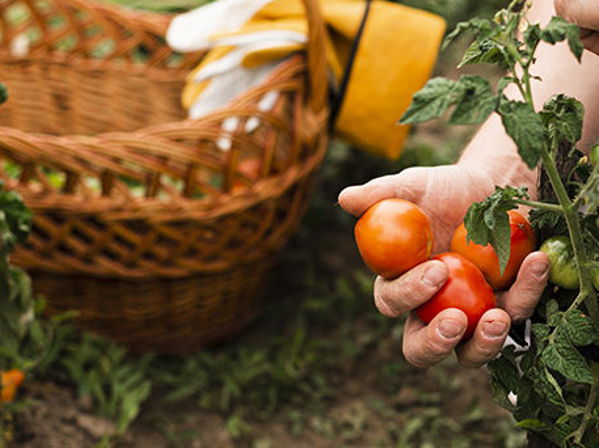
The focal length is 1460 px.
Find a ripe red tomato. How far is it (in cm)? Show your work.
Pixel: (460, 292)
Endpoints: (464, 339), (469, 261)
Size in pixels = √((469 - 464)² + (339 - 261)²) = 78 px
Actual size ≈ 5.8 cm
Distance from the camera = focal length · actual size / size in pixels = 1460 · 5.8 / 78 = 108.6 cm
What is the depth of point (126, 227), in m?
1.48
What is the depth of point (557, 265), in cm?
104.1
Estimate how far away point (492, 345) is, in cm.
105.9
